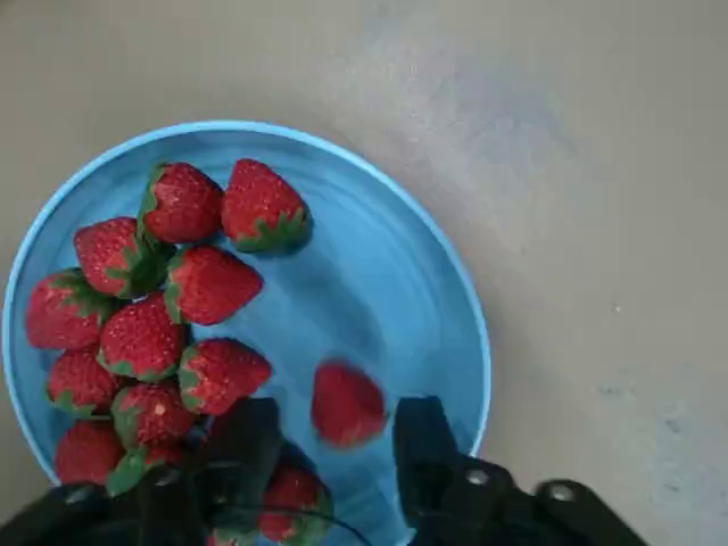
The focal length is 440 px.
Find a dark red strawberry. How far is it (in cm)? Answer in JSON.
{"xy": [266, 216], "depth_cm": 15.5}
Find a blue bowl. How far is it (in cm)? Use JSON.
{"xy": [378, 292], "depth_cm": 18.5}
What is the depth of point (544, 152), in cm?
17.5
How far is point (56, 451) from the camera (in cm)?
18.5
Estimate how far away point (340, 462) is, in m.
0.20
